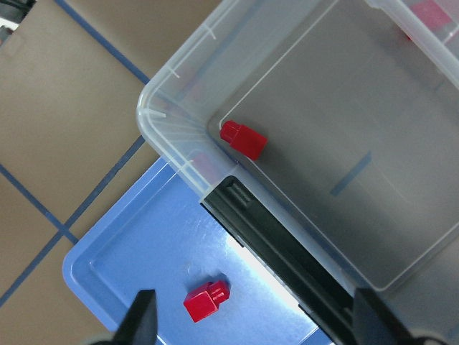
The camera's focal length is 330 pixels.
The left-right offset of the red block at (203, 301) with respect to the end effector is 4.9cm left.
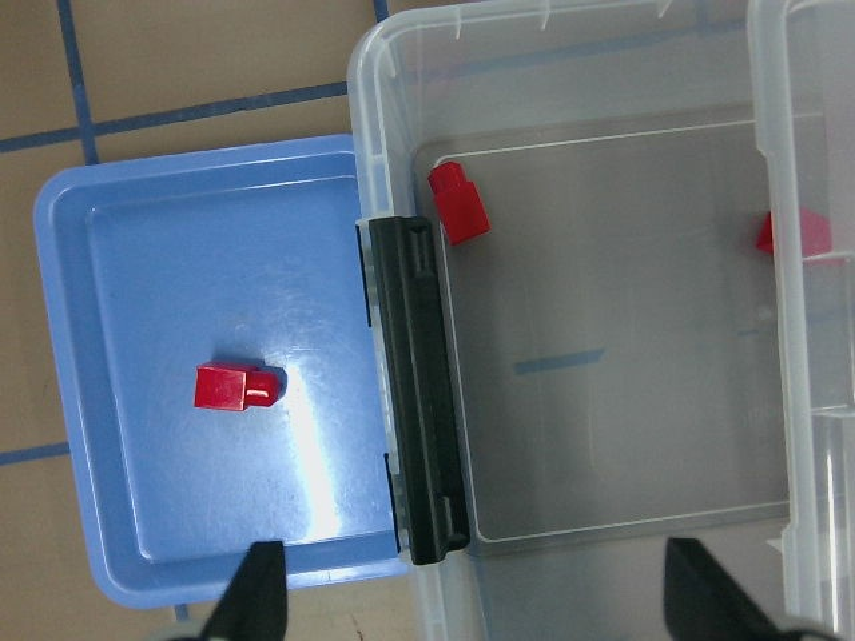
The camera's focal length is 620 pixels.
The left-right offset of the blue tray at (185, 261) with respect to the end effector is 20.3cm left.
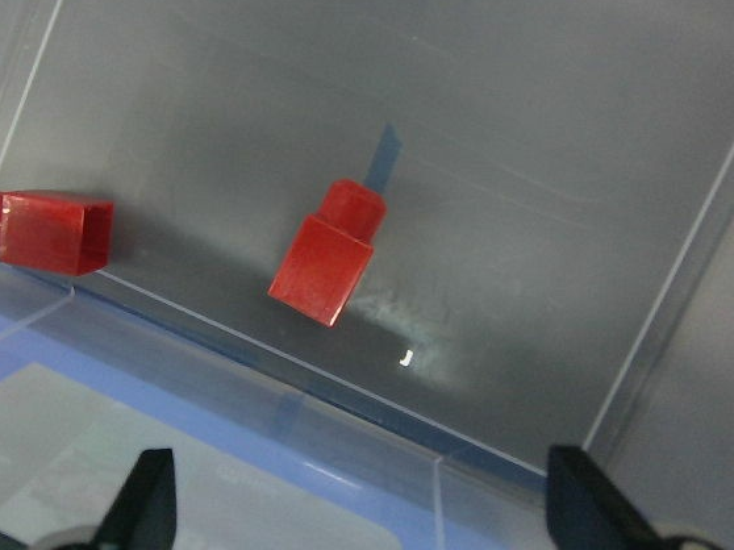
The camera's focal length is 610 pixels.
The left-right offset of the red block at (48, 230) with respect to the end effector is 12.7cm left.
